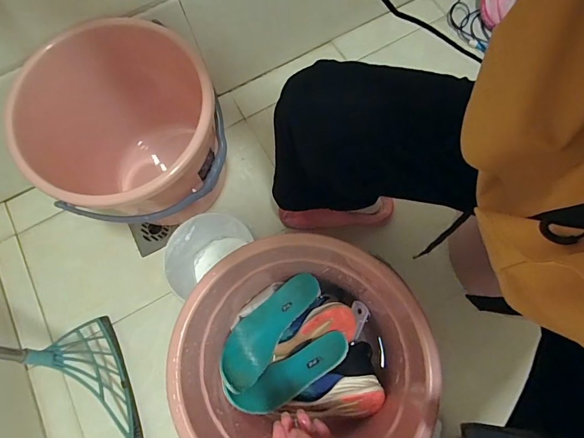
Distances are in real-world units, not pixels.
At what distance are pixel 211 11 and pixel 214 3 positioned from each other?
1.9 centimetres

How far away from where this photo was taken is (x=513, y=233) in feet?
0.75

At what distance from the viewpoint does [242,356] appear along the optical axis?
2.031 ft

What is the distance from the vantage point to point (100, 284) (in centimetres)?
80.4

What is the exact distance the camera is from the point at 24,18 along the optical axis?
0.56m

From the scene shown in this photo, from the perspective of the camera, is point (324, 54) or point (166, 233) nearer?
point (166, 233)

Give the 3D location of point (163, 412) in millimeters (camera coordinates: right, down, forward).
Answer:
(-250, 375, 718)

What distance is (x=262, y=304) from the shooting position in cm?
64.2

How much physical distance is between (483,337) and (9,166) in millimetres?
1022

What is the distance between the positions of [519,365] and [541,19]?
2.369ft

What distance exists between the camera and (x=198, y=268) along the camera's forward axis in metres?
0.77

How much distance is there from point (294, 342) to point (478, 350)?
1.282ft

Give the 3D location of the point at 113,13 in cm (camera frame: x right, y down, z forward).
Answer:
(-29.4, -34.0, 61.1)

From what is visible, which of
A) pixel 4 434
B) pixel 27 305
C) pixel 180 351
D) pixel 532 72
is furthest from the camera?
pixel 27 305

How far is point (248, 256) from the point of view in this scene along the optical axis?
1.648 feet

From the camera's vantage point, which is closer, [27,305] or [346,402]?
[346,402]

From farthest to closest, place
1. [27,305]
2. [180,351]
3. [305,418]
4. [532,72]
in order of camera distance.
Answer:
[27,305], [180,351], [305,418], [532,72]

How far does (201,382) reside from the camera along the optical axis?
516 mm

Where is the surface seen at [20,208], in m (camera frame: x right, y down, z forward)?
(-0.603, -0.024, 0.822)

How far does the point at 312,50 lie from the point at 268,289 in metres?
0.61

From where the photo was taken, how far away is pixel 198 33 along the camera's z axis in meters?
0.72

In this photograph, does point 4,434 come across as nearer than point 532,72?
No

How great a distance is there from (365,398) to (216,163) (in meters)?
0.47
